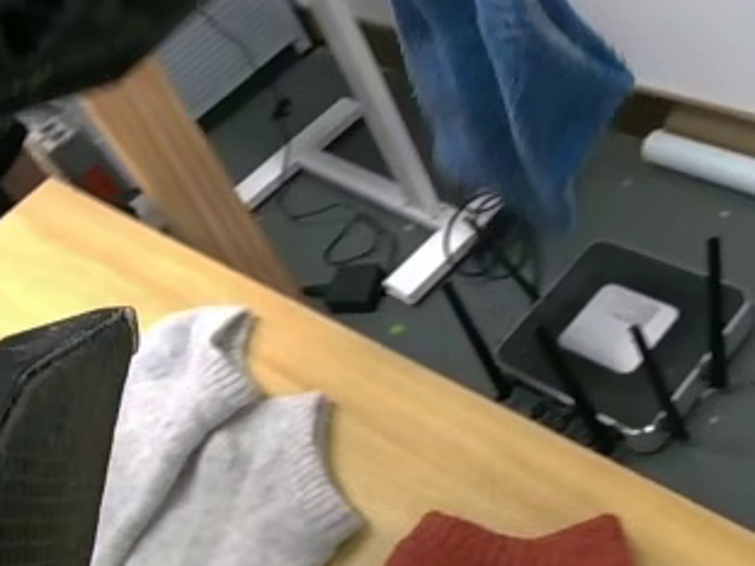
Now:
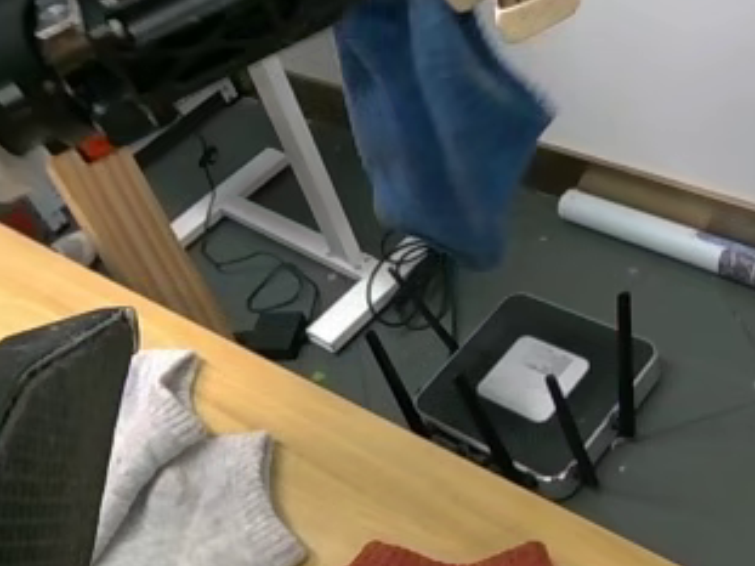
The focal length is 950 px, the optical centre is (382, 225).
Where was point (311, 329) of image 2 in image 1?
[389, 281]
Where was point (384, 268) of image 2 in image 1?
[462, 217]
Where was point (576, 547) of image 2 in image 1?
[655, 520]
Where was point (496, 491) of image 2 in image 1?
[567, 457]
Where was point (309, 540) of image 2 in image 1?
[365, 509]
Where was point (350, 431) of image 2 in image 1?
[409, 391]
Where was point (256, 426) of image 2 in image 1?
[310, 386]
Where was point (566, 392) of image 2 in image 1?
[652, 343]
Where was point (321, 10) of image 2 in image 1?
moved
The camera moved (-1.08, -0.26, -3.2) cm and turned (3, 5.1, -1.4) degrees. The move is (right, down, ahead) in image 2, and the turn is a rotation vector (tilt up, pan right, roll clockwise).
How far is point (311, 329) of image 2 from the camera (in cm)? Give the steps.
Match in image 1: (389, 281)
Lens distortion: small
With the camera's turn undone = (389, 281) rotated by (-3, -5.1, 1.4) degrees = (302, 331)
Shift in x = 302 − 311 = -9 px, too small to triangulate
Depth ≈ 136.4 cm
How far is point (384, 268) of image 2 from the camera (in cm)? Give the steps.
Match in image 1: (462, 217)
Lens distortion: small
With the camera's turn undone = (462, 217) rotated by (-3, -5.1, 1.4) degrees = (377, 268)
Shift in x = 377 − 384 = -7 px, too small to triangulate
Depth ≈ 140.5 cm
